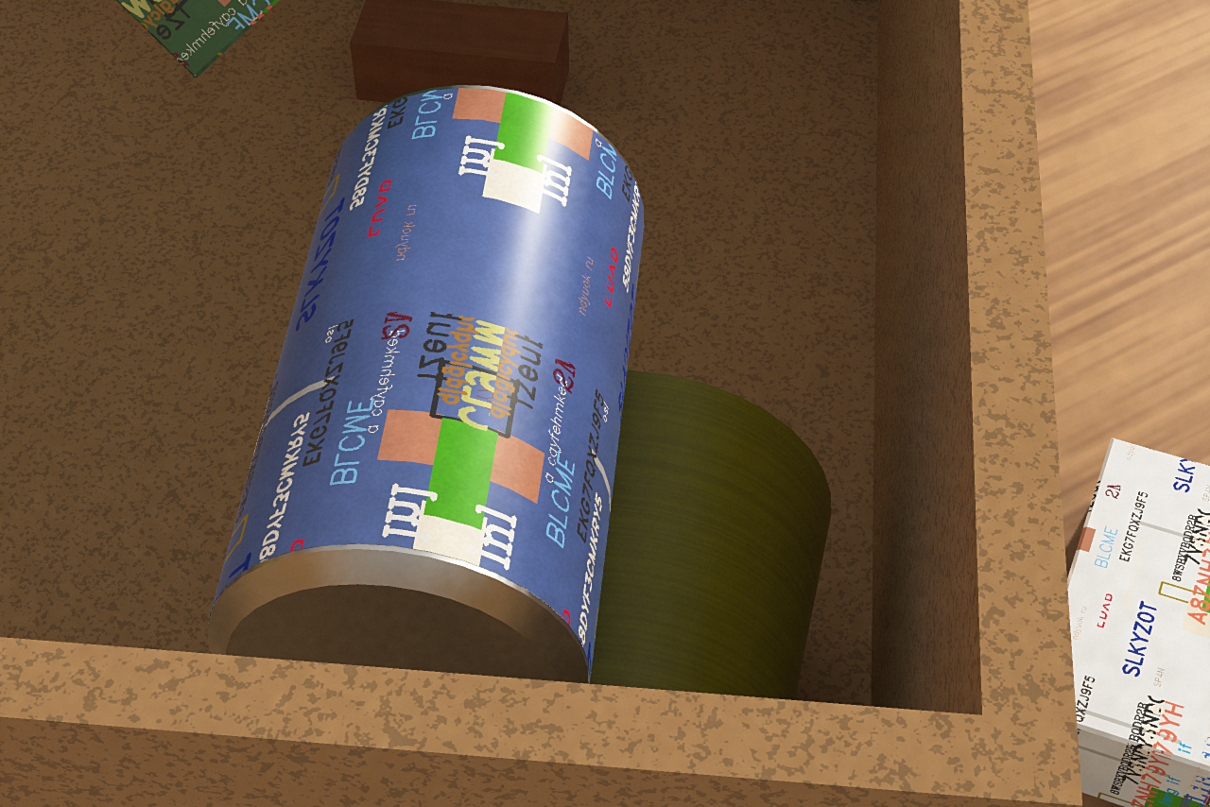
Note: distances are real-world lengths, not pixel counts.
Distance, pixel column 8, row 648 to pixel column 126, row 642? Roughly is fine.
Answer:
8 in.
Quick one: depth of the can at column 445, row 400? Roughly is fine.
Answer:
13 in.
Tell me which of the block at column 458, row 48 and pixel column 8, row 648 is more distant from the lens.
Answer:
The block at column 458, row 48.
Is pixel column 126, row 642 further back in the scene than pixel column 720, row 642?
Answer:
Yes.
